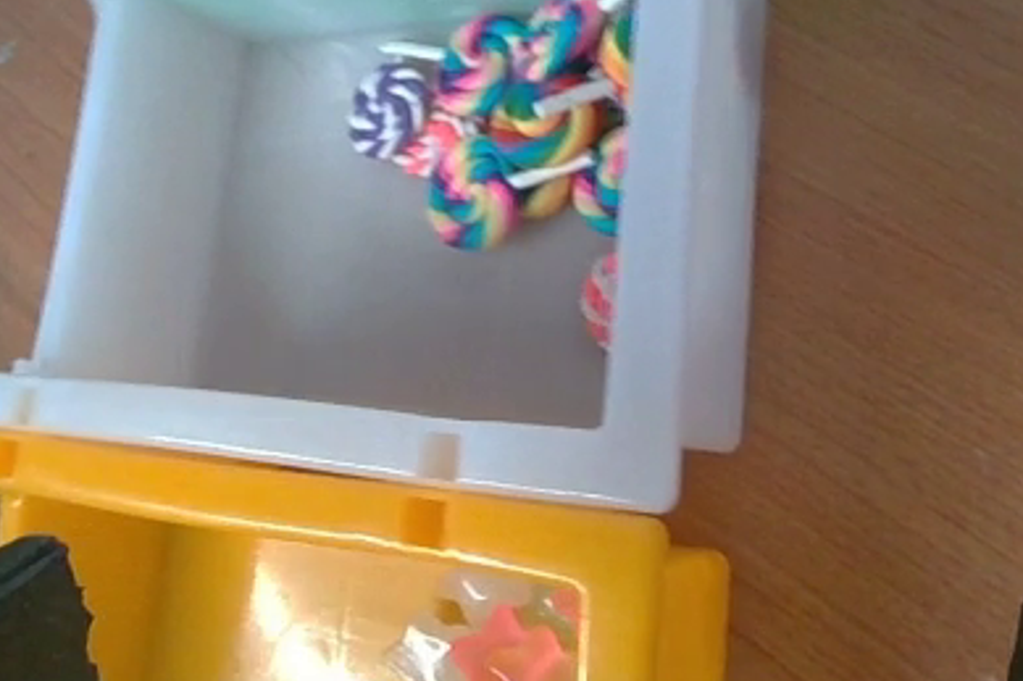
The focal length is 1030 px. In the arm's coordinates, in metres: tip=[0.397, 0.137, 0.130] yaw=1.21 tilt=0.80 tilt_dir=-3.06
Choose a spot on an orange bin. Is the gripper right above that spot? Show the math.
Orange bin: pixel (690, 671)
Spot straight below the gripper: (806, 568)
Offset right in the picture ≈ -0.015 m
Offset up in the picture ≈ -0.016 m
Picture right, in the arm's axes = (cos(yaw), sin(yaw)) = (cos(1.21), sin(1.21)) = (0.353, 0.936)
Picture up, in the arm's axes = (-sin(yaw), cos(yaw)) = (-0.936, 0.353)
Move = offset right × picture right + offset up × picture up = -0.015 × (0.353, 0.936) + (-0.016) × (-0.936, 0.353) = (0.010, -0.020) m
Goal = tip + move = (0.397, 0.137) + (0.010, -0.020) = (0.407, 0.117) m
Length of the move = √(0.010² + (-0.020)²) = 0.022 m
Lined up (within 0.02 m)? 0.022 ≥ 0.02, so no
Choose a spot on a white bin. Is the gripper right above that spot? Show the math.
White bin: pixel (364, 424)
Spot straight below the gripper: (806, 568)
Offset right in the picture ≈ -0.050 m
Offset up in the picture ≈ 0.023 m
Picture right, in the arm's axes = (cos(yaw), sin(yaw)) = (cos(1.21), sin(1.21)) = (0.353, 0.936)
Picture up, in the arm's axes = (-sin(yaw), cos(yaw)) = (-0.936, 0.353)
Move = offset right × picture right + offset up × picture up = -0.050 × (0.353, 0.936) + 0.023 × (-0.936, 0.353) = (-0.039, -0.039) m
Goal = tip + move = (0.397, 0.137) + (-0.039, -0.039) = (0.358, 0.098) m
Length of the move = √((-0.039)² + (-0.039)²) = 0.055 m
Lined up (within 0.02 m)? 0.055 ≥ 0.02, so no
